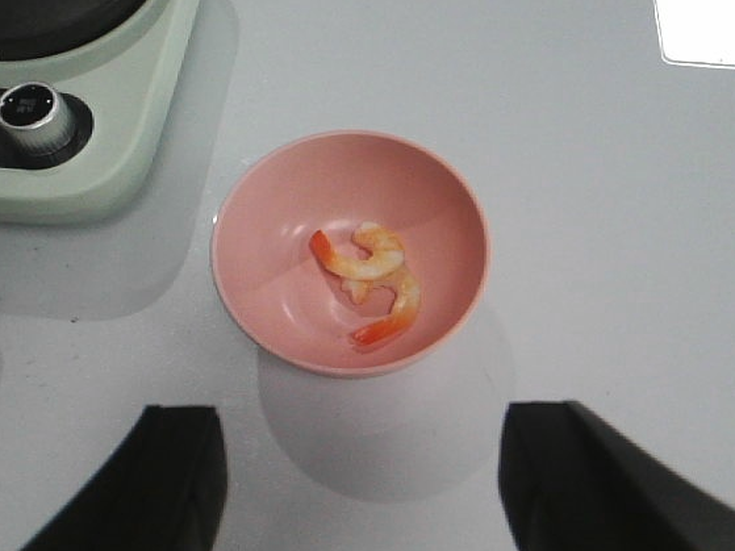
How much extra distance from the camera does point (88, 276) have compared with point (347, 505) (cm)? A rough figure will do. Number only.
5
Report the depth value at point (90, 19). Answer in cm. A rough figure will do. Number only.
36
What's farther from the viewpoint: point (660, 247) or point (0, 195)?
point (660, 247)
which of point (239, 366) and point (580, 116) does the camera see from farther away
point (580, 116)
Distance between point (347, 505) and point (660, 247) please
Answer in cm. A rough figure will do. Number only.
23
